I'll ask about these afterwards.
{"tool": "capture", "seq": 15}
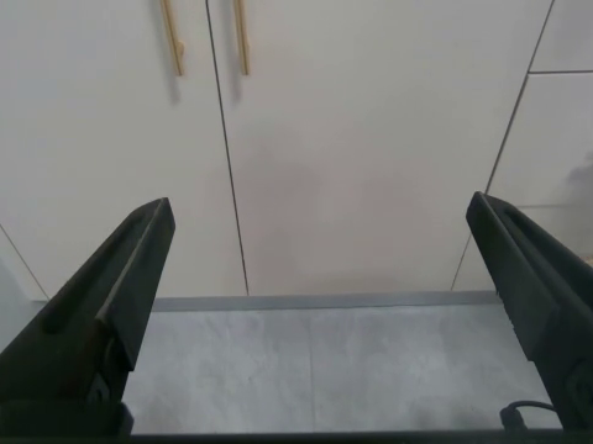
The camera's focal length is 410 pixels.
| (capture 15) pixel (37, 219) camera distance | 0.631 metres |
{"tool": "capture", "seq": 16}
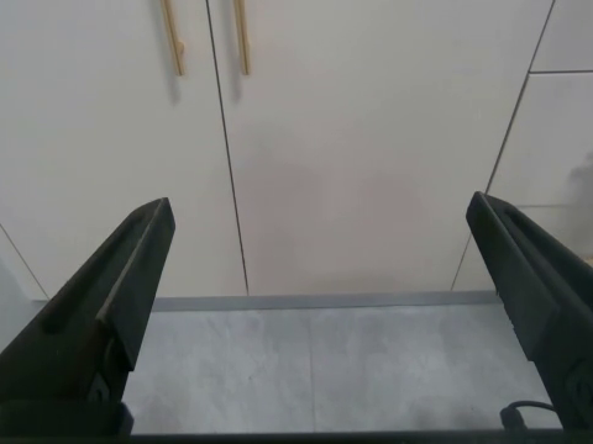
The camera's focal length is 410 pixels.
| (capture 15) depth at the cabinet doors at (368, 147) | 0.572 metres |
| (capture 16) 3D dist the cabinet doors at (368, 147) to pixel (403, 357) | 0.439 metres |
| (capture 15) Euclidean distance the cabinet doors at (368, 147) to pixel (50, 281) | 0.616 metres |
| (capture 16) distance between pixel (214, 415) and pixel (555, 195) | 0.681 metres |
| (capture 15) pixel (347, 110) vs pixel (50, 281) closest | Pixel (347, 110) |
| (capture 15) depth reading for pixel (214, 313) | 0.860 metres |
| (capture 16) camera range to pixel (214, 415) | 0.697 metres |
